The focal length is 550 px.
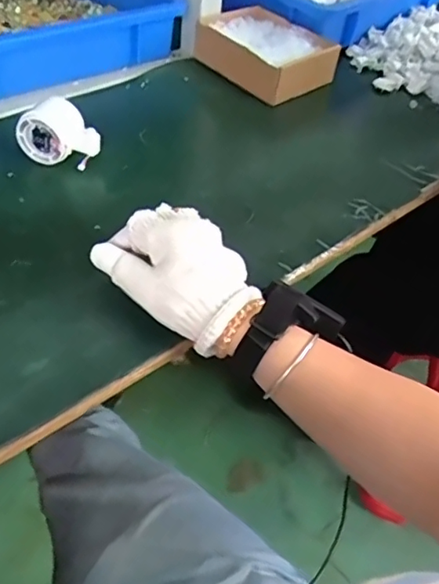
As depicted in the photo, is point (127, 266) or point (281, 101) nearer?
point (127, 266)

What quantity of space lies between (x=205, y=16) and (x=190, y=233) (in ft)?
1.62

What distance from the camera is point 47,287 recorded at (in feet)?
1.56

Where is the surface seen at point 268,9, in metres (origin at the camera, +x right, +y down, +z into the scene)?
(0.075, -0.434, 0.855)

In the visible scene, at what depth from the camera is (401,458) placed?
1.265 ft

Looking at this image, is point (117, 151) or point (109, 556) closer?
point (109, 556)

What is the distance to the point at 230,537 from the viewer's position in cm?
50.4

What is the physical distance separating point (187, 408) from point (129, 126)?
0.74 m

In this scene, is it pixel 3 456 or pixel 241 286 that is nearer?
pixel 3 456

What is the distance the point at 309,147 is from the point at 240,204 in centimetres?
19.8

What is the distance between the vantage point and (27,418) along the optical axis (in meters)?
0.40

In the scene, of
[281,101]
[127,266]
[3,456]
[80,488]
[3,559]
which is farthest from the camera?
[3,559]

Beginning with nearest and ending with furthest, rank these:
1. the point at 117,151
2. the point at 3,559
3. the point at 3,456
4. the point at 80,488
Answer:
the point at 3,456 → the point at 80,488 → the point at 117,151 → the point at 3,559

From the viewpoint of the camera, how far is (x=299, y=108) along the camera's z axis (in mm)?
768

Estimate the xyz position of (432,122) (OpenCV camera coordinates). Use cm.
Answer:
(29.0, -23.2, 76.2)

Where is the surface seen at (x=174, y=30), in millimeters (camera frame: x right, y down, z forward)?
(-67, -386, 820)

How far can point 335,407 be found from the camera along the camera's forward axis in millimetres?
403

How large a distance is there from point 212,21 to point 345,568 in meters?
0.99

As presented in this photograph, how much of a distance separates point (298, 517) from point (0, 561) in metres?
0.58

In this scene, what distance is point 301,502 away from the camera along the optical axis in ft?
3.66

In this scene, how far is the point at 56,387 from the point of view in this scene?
0.41m

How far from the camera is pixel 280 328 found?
407 millimetres

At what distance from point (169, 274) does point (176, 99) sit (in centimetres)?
42.5
